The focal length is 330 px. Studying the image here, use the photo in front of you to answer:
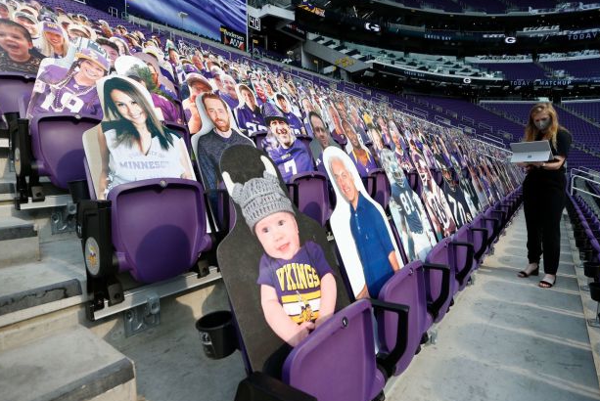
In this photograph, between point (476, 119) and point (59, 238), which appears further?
point (476, 119)

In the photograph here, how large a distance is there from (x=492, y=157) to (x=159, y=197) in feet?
32.9

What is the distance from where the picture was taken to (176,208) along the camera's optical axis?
1.45 meters

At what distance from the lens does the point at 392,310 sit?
1012 millimetres

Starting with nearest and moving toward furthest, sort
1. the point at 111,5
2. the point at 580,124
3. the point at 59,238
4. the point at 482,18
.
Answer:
the point at 59,238
the point at 111,5
the point at 580,124
the point at 482,18

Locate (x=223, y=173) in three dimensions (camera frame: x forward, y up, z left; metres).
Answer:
(0.98, 0.08, 0.22)

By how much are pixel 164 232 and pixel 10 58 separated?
9.41ft

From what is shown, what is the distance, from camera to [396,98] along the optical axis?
88.9 feet

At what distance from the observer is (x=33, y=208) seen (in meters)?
1.85

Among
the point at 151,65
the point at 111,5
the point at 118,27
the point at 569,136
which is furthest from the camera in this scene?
the point at 111,5

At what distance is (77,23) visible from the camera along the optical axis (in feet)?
17.9

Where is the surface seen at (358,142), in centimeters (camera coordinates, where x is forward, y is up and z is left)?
(316, 55, -56)

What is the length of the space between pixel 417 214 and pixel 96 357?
170 centimetres

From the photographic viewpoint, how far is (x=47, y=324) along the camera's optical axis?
1.17m

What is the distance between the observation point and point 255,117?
3.77 metres

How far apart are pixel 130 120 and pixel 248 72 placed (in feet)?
19.5

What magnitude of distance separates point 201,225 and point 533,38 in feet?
128

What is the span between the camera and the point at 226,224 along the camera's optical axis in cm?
127

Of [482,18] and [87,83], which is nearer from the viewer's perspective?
[87,83]

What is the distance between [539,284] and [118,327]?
9.67 ft

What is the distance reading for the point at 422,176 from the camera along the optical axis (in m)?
2.91

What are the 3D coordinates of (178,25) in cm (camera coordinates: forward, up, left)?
(1468, 774, 537)

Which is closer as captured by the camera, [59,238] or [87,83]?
[59,238]
